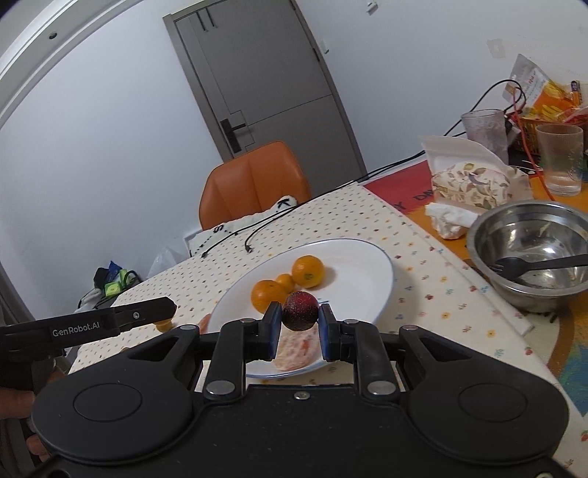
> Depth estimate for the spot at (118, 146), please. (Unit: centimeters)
151.4 centimeters
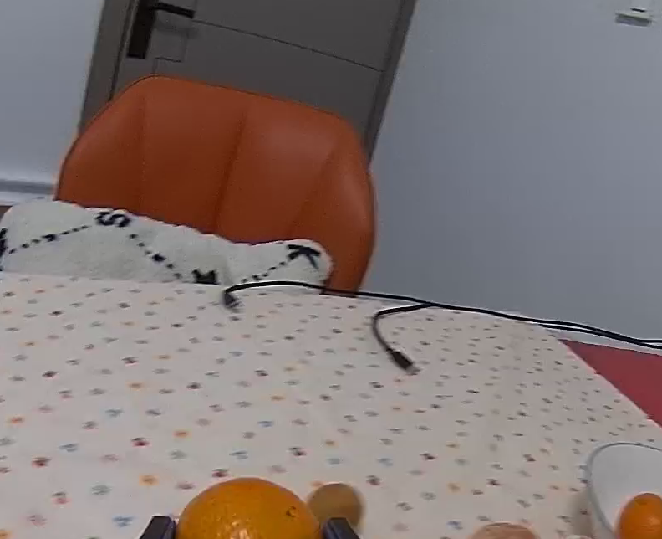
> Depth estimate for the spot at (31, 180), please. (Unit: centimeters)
152.0 centimeters
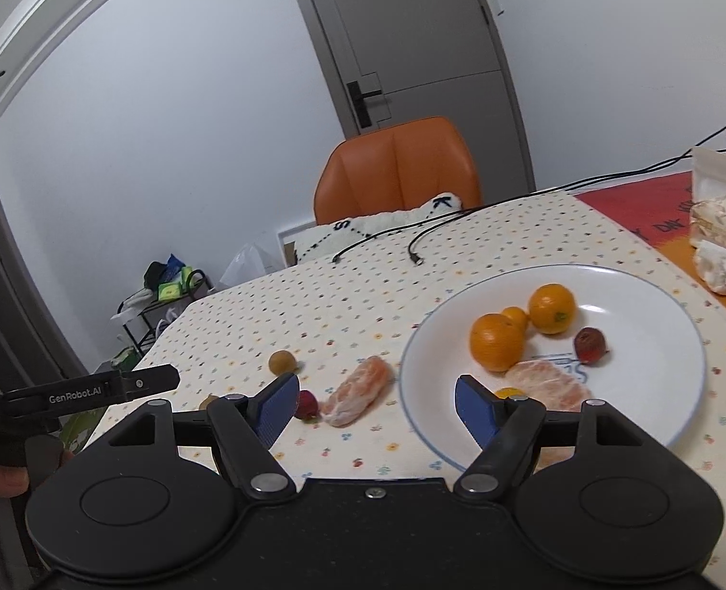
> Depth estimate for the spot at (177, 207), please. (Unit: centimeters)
176.2 centimeters
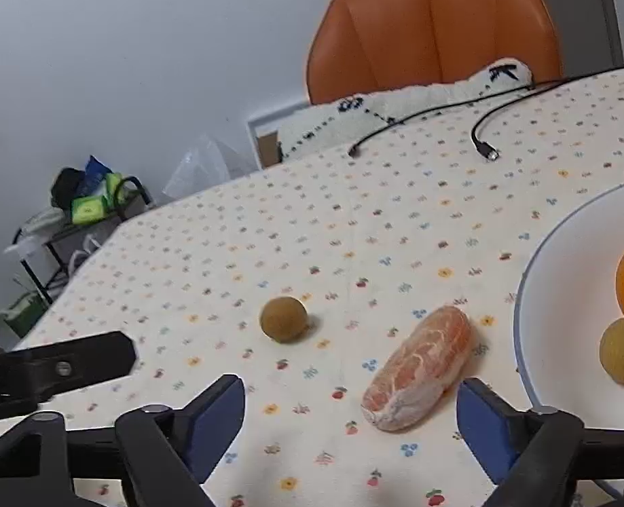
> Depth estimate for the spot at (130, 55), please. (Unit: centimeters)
167.9 centimeters
